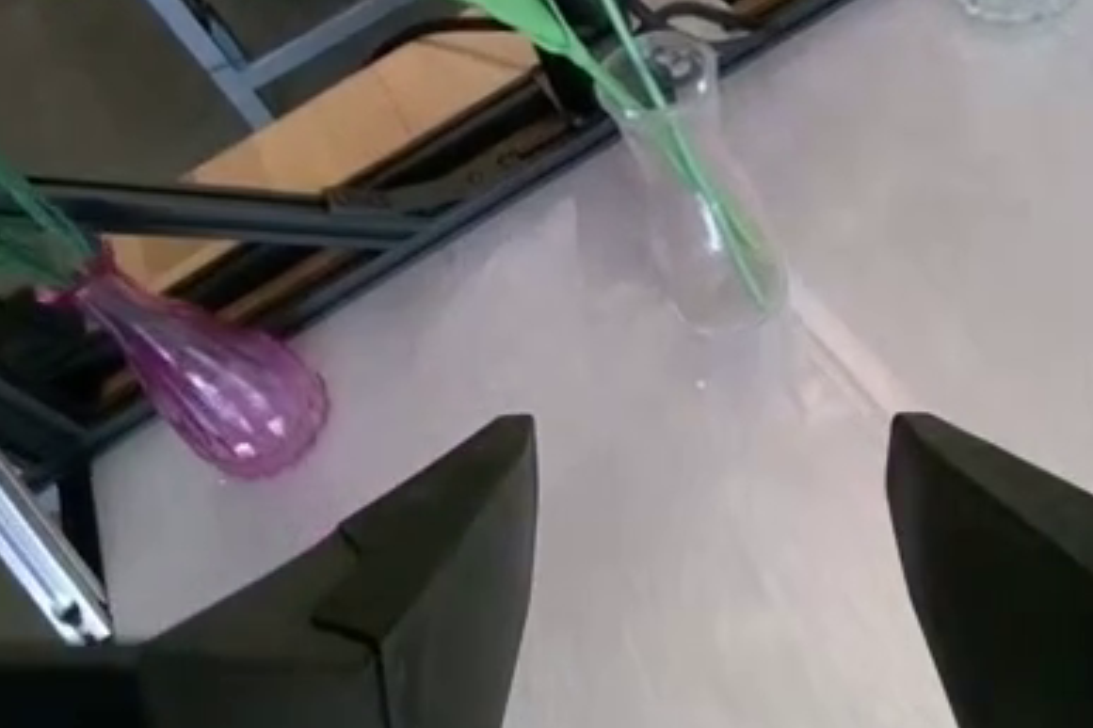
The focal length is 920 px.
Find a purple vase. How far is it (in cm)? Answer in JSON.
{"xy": [233, 390], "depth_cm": 42.7}
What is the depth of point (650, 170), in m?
0.376
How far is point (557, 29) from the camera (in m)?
0.291
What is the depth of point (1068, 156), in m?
0.440
